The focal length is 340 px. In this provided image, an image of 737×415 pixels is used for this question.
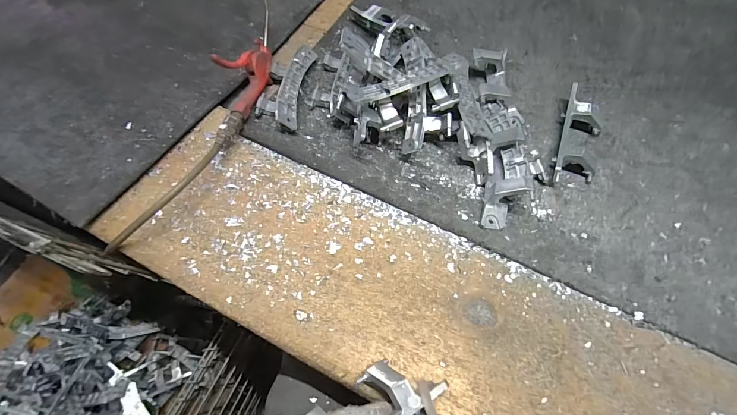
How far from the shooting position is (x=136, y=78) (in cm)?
50.3

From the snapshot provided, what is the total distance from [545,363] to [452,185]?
222 millimetres

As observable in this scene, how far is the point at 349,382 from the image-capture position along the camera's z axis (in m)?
0.336

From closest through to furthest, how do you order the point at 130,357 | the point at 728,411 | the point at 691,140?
1. the point at 728,411
2. the point at 691,140
3. the point at 130,357

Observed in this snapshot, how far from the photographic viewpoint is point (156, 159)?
1.447 ft

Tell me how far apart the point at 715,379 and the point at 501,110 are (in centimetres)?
36.1

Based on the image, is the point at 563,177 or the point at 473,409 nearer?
the point at 473,409

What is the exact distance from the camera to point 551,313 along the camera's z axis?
14.29 inches

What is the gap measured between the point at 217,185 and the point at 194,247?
0.086 meters

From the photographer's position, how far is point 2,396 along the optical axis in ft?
2.258

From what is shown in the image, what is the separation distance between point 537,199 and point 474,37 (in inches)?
12.06

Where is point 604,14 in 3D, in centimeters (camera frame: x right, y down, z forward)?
(41.0, -33.5, 58.9)

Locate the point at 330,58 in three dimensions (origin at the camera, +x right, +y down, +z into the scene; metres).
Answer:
(-0.059, -0.229, 0.521)

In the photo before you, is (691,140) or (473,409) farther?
(691,140)

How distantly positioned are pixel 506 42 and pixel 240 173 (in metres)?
0.468

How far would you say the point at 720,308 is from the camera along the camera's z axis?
366mm

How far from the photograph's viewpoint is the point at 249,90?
18.90 inches

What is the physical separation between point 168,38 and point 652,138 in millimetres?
750

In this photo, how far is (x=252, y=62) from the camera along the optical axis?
479 millimetres

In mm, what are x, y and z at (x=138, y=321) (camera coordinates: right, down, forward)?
(-605, 302, 894)

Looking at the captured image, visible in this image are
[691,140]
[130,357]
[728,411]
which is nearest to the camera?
[728,411]

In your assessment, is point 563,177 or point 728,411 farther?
point 563,177

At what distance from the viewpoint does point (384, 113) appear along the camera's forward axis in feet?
1.413
